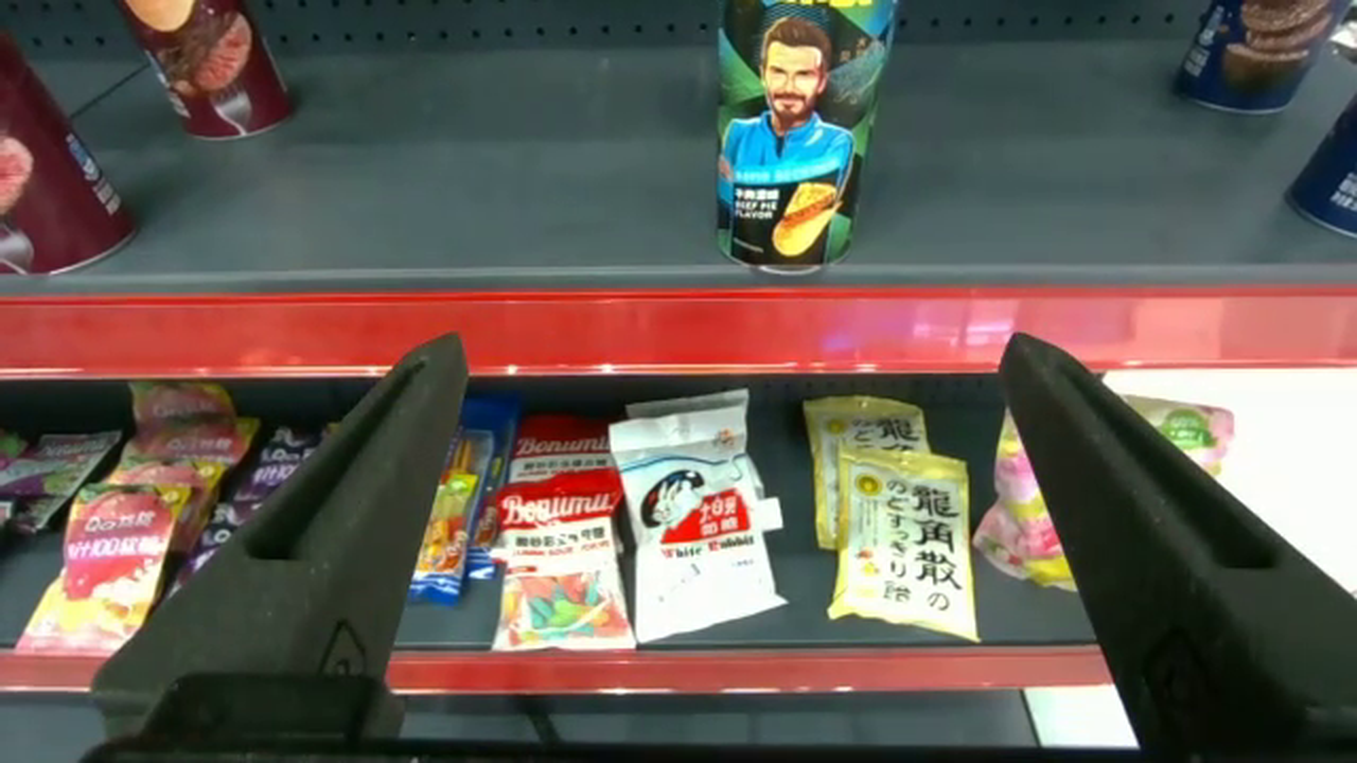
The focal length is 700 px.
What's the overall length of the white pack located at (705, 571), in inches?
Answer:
8.3 in
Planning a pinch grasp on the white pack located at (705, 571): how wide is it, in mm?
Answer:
122 mm
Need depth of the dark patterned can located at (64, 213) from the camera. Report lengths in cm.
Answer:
32.6 cm
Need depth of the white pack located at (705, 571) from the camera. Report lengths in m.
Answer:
0.659 m
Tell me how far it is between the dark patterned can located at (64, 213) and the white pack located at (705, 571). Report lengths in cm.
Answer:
52.6 cm
